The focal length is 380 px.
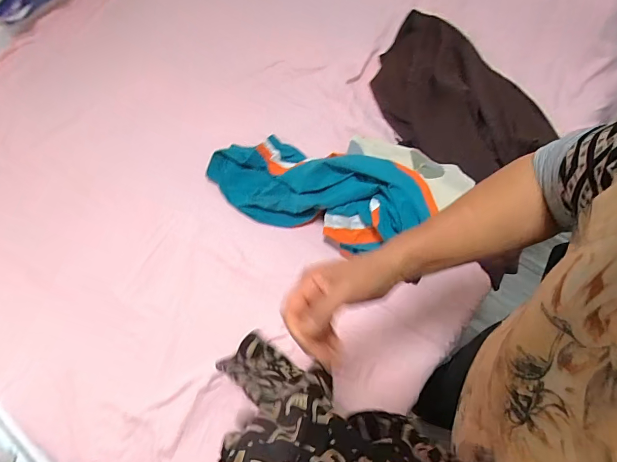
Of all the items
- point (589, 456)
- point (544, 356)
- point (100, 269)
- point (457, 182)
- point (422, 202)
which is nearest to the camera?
point (589, 456)

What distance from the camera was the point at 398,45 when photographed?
112.0 centimetres

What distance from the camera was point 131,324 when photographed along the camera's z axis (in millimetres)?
858

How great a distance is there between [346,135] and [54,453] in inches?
37.87

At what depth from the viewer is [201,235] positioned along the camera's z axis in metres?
0.89

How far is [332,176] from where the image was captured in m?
0.80

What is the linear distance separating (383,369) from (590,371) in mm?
593

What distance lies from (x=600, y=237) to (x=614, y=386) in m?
0.08

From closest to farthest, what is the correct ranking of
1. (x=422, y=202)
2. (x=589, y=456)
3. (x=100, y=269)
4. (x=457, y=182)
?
(x=589, y=456) < (x=422, y=202) < (x=457, y=182) < (x=100, y=269)

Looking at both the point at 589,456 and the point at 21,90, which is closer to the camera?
the point at 589,456

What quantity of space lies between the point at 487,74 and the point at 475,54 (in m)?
0.07

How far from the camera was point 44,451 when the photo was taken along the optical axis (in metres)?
0.78

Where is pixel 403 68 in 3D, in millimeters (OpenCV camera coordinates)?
(275, -468, 1086)

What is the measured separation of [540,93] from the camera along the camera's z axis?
0.98 m

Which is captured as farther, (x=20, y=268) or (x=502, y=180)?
(x=20, y=268)

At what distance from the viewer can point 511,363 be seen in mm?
271

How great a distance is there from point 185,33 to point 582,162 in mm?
1590

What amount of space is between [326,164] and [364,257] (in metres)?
0.47

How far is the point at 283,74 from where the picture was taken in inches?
41.87

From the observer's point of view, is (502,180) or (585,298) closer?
(585,298)

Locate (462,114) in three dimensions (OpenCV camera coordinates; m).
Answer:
(0.393, -0.298, 0.955)

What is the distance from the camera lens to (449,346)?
30.95 inches

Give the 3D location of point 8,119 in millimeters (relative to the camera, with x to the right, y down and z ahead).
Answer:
(-852, -319, 1112)
